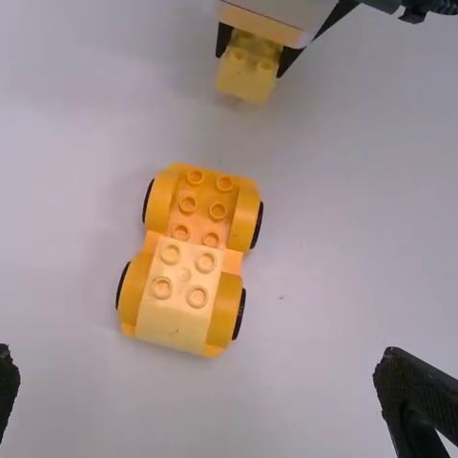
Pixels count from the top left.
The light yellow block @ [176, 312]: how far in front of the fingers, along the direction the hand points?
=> 61mm
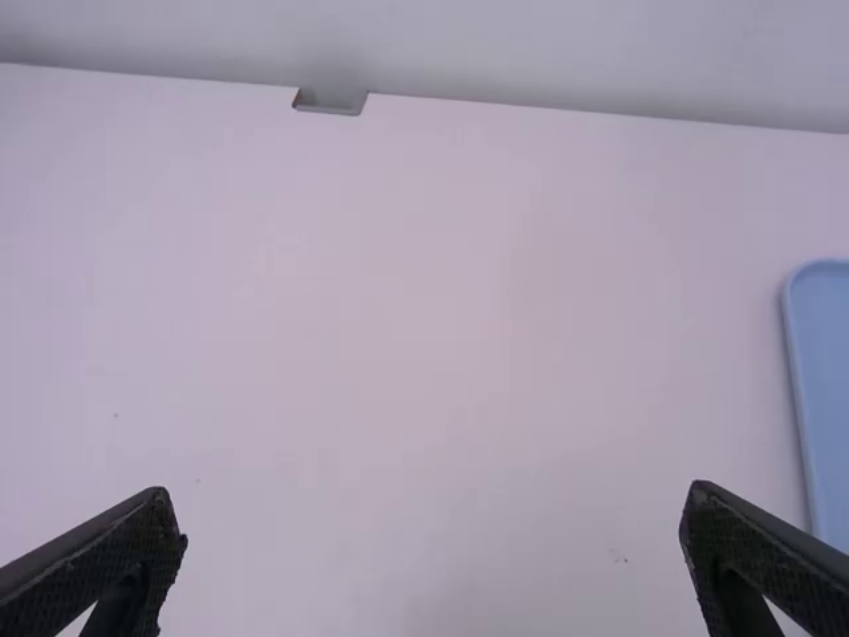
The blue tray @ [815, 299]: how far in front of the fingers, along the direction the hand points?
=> 242mm
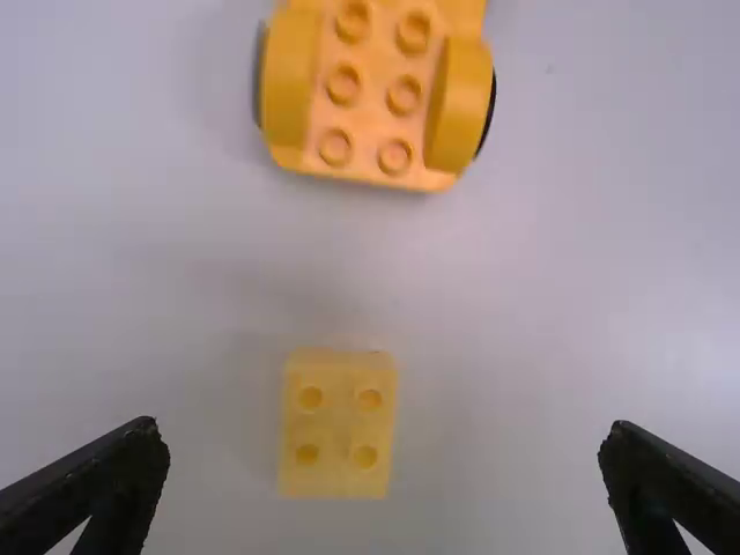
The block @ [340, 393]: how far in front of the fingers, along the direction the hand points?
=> 30mm
